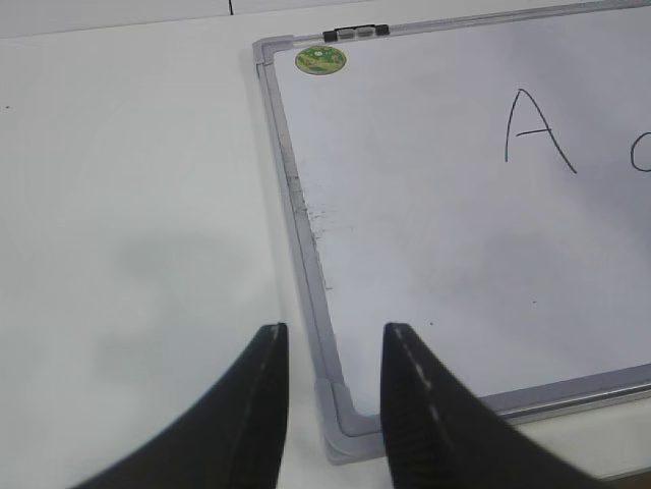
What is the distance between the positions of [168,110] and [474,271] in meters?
0.339

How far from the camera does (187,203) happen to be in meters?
0.431

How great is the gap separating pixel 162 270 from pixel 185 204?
2.69 inches

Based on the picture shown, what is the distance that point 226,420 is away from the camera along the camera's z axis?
7.7cm

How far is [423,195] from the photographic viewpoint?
42.6cm

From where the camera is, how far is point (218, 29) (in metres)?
0.609

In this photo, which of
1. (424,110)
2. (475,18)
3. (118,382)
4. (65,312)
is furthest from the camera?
(475,18)

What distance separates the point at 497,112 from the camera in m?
0.493

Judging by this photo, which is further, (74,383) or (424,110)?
(424,110)

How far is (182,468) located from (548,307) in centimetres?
34.3

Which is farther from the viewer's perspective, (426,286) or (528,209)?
(528,209)

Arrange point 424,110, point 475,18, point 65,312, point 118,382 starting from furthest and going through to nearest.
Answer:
point 475,18
point 424,110
point 65,312
point 118,382

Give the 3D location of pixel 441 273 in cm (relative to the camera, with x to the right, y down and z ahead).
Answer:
(8.7, 3.4, 37.6)

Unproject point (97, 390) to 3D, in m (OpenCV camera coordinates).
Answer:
(-0.149, 0.106, 0.329)

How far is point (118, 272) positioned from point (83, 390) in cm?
9.2

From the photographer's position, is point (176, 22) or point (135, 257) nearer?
point (135, 257)

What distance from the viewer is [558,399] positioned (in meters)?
0.316

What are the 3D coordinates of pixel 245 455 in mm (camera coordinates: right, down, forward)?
(-11, 31, 68)

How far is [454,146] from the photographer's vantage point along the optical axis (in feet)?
1.521

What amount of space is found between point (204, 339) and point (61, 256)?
144 mm

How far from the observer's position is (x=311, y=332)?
34.8cm

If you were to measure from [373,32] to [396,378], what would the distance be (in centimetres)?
55.5

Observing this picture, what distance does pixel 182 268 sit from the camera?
15.27 inches
